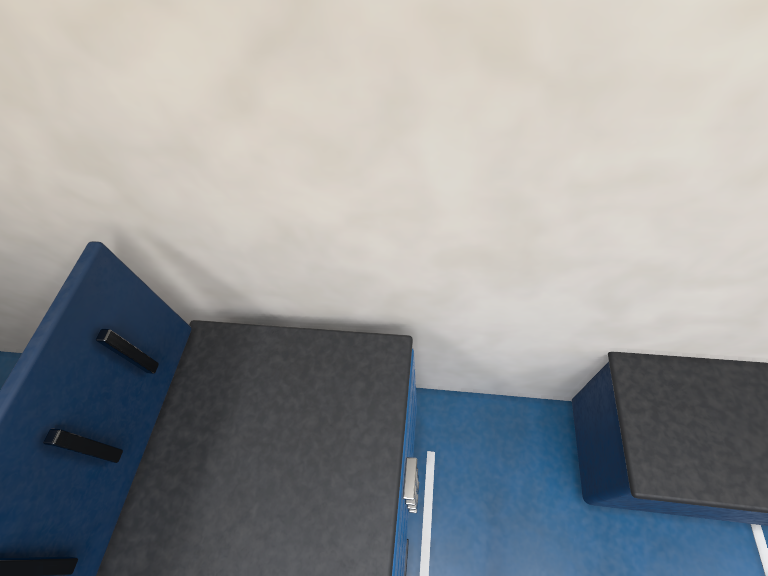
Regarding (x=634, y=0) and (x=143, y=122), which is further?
(x=143, y=122)

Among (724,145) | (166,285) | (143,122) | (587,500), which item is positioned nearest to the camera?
(724,145)

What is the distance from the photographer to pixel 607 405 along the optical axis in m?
2.66

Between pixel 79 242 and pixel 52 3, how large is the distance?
1360 mm

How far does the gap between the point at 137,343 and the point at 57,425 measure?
1.632ft

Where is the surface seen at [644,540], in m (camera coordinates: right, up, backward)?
(1.770, -1.716, -2.876)

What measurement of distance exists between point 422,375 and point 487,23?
2.60m

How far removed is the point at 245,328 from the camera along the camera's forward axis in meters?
2.50

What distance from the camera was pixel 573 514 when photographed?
9.807 ft

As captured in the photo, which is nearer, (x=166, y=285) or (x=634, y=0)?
(x=634, y=0)

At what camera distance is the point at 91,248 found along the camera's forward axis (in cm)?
179.2

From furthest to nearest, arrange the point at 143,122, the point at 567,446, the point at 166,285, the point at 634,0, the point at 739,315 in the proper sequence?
1. the point at 567,446
2. the point at 166,285
3. the point at 739,315
4. the point at 143,122
5. the point at 634,0

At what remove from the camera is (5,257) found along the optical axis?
243.6cm

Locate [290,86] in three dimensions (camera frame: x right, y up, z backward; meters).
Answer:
(-0.284, 0.611, -1.284)

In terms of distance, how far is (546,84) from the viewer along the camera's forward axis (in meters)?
1.19

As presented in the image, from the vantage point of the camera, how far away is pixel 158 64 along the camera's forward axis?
1.27 meters

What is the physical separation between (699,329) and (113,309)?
288.9 centimetres

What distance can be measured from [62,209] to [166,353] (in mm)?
850

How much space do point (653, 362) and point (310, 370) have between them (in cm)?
200.4

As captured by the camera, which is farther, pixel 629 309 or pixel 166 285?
pixel 166 285

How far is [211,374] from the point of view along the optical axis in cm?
236.7

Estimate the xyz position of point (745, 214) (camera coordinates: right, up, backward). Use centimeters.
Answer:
(128.7, 26.2, -150.7)

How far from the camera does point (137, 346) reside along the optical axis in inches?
81.32
